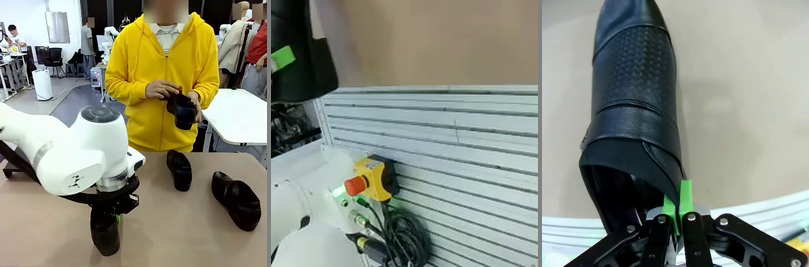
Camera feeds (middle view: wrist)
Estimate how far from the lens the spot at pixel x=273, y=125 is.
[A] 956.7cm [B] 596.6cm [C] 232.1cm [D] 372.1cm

D

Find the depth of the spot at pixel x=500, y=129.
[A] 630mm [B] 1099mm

A

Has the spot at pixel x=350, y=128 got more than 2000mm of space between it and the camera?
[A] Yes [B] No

B

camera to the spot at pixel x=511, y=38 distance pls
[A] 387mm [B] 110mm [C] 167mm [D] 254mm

A

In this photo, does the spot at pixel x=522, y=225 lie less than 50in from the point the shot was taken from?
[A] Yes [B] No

A

